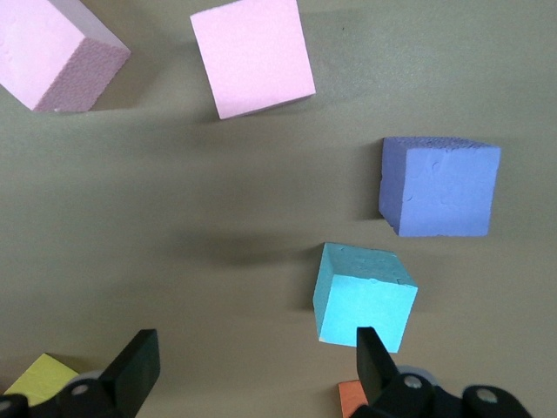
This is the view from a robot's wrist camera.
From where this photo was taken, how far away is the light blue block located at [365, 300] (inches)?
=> 9.5 in.
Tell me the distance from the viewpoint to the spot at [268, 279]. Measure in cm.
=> 30.3 cm.
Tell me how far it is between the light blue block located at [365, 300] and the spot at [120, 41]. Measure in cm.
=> 26.0 cm.
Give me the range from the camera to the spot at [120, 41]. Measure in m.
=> 0.244 m.
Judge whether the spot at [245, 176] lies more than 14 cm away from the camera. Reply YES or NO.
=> YES.
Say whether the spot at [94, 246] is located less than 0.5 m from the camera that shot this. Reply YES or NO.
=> YES.
